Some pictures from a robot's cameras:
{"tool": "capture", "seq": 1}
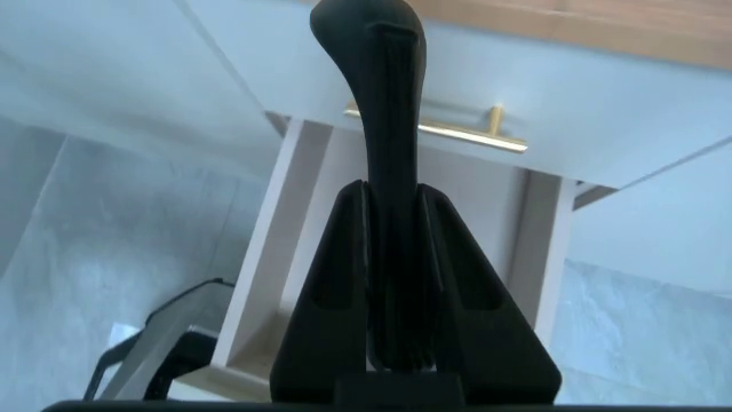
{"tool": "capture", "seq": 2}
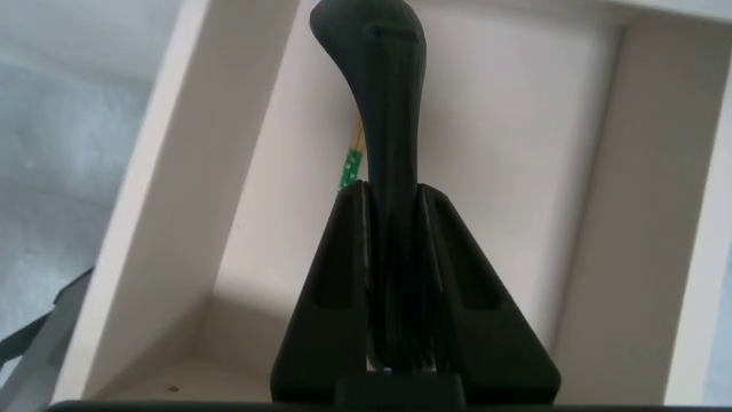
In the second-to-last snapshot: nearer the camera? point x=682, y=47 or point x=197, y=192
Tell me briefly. Point x=682, y=47 is closer.
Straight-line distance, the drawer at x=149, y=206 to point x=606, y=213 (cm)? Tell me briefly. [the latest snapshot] About 34.6 cm apart.
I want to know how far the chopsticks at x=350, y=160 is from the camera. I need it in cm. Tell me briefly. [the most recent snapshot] It's roughly 36.4 cm from the lens.
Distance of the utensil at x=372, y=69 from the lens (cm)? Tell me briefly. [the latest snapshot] It's about 12.6 cm away.
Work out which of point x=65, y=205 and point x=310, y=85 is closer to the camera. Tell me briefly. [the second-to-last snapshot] Going with point x=310, y=85.
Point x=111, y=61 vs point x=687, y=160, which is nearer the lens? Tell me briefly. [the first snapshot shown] That's point x=687, y=160.
